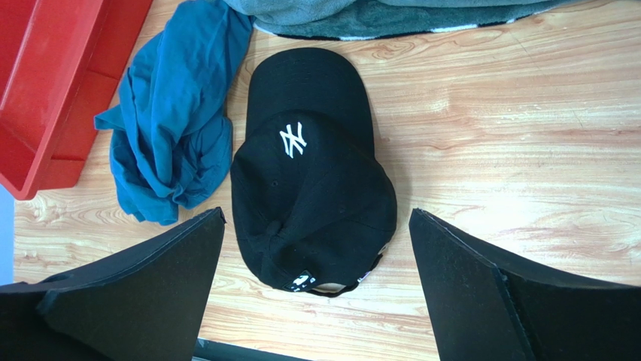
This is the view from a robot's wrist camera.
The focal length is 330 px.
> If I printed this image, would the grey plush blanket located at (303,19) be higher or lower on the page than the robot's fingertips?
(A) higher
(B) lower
A
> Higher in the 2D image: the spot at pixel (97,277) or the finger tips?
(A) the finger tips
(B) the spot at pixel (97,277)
A
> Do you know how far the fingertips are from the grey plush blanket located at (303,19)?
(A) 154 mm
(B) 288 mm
B
